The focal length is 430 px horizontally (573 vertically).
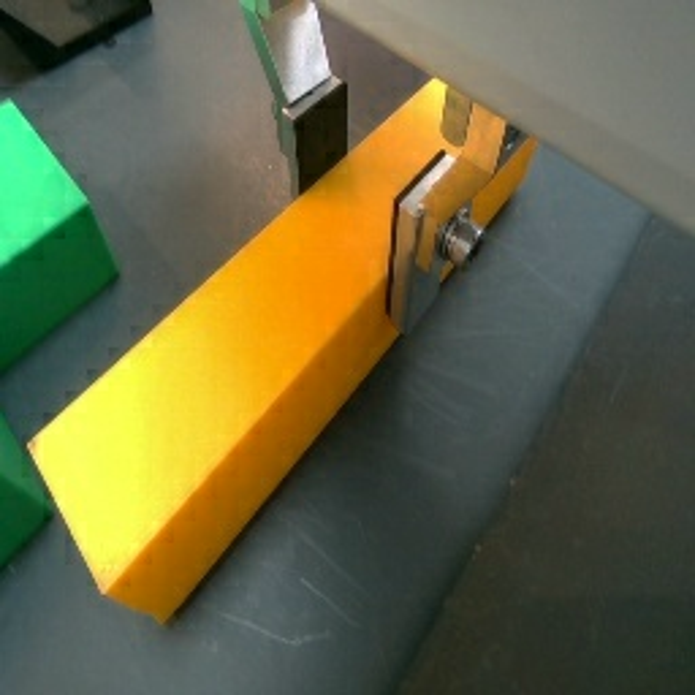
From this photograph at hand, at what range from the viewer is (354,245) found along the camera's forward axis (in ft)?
0.414

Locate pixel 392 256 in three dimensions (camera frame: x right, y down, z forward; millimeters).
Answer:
(14, -18, 115)

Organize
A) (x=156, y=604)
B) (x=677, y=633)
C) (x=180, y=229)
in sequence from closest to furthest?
(x=677, y=633) < (x=156, y=604) < (x=180, y=229)

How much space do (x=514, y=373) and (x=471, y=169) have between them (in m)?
0.079

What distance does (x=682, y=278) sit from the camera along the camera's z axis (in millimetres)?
151

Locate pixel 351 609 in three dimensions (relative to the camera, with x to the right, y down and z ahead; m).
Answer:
(0.004, 0.059, 0.127)

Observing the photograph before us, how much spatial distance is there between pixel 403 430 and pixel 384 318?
0.035 metres

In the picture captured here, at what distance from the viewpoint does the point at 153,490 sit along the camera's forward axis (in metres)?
0.095

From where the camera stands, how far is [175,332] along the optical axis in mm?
112

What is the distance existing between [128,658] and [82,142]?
0.583 ft

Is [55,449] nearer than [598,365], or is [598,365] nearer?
[55,449]

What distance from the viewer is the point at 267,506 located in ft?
0.453

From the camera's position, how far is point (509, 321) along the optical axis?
0.172 metres

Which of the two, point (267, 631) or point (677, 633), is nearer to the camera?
point (677, 633)

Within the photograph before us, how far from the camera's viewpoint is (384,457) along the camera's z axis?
0.147m

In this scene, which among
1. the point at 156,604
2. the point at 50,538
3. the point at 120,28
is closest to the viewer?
the point at 156,604

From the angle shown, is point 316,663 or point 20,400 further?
point 20,400

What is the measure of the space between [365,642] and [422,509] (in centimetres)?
3.6

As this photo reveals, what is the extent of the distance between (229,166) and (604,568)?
0.611 feet

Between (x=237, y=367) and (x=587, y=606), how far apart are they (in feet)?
0.310

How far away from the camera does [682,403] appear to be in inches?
4.64

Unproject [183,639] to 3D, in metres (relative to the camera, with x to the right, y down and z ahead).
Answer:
(-0.045, 0.064, 0.122)

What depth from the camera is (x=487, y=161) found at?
101 mm
